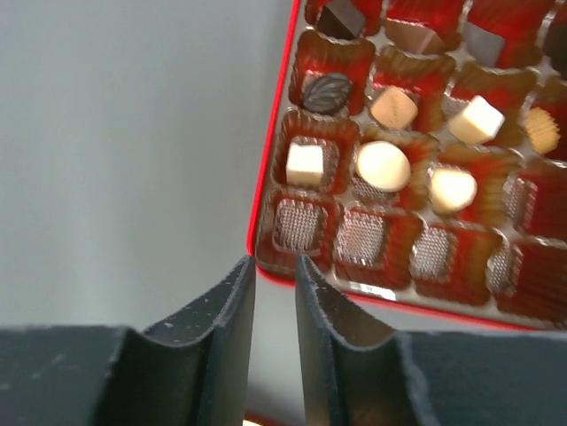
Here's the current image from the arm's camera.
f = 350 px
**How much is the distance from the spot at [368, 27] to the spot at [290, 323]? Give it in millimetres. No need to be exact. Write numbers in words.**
One hundred ninety-two millimetres

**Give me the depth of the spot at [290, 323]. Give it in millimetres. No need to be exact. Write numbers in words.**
Two hundred thirty-eight millimetres

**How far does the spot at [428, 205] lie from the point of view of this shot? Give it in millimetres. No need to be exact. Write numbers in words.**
One hundred ninety-eight millimetres

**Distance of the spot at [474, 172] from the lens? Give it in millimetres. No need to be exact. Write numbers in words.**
Two hundred thirteen millimetres

